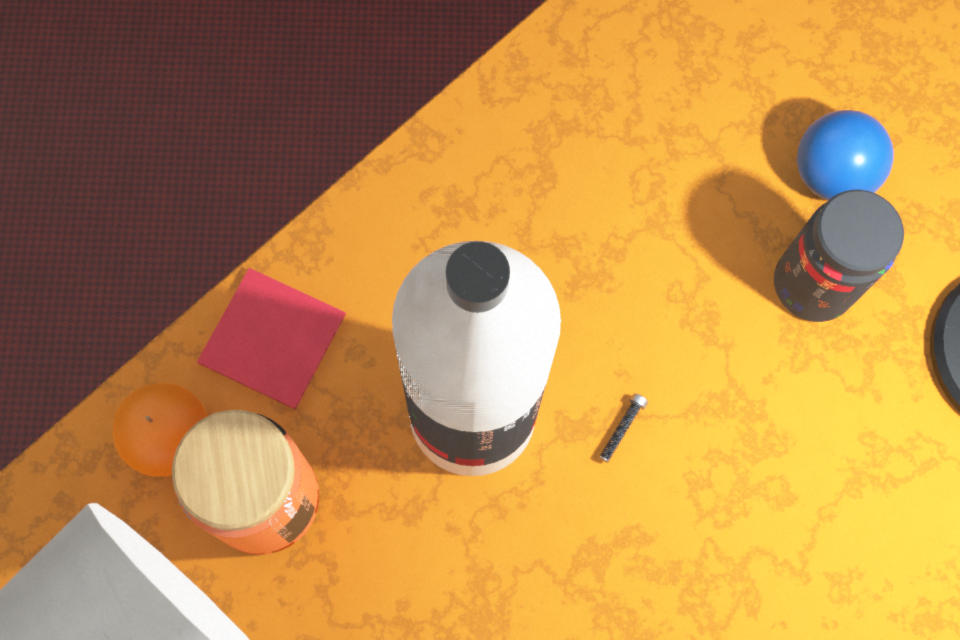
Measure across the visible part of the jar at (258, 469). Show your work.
Physical size ≈ 7.2 cm
Edge pixels: (201, 527), (290, 438)
Size in pixels = √((290 - 201)² + (527 - 438)²) = 126 px
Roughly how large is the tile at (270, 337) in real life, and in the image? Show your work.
Physical size ≈ 7.8 cm
Edge pixels: (246, 386), (295, 289)
Size in pixels = √((295 - 246)² + (386 - 289)²) = 109 px
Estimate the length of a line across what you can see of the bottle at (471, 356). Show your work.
Physical size ≈ 8.5 cm
Edge pixels: (393, 336), (547, 377)
Size in pixels = √((547 - 393)² + (377 - 336)²) = 159 px
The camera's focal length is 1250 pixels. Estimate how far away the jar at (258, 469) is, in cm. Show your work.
Distance = focal length × physical size / size in pixels = 1250 × 7.2 / 126 = 71.4 cm
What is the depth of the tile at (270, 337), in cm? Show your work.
Distance = focal length × physical size / size in pixels = 1250 × 7.8 / 109 = 89.4 cm
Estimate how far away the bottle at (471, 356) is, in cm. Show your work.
Distance = focal length × physical size / size in pixels = 1250 × 8.5 / 159 = 66.8 cm
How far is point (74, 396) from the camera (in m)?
1.820
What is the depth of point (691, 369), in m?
0.886
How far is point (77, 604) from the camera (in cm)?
33.5
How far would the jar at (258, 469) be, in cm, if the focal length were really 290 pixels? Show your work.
Distance = focal length × physical size / size in pixels = 290 × 7.2 / 126 = 16.6 cm
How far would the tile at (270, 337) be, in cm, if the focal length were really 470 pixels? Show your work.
Distance = focal length × physical size / size in pixels = 470 × 7.8 / 109 = 33.6 cm
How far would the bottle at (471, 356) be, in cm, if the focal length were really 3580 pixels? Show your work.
Distance = focal length × physical size / size in pixels = 3580 × 8.5 / 159 = 191.4 cm
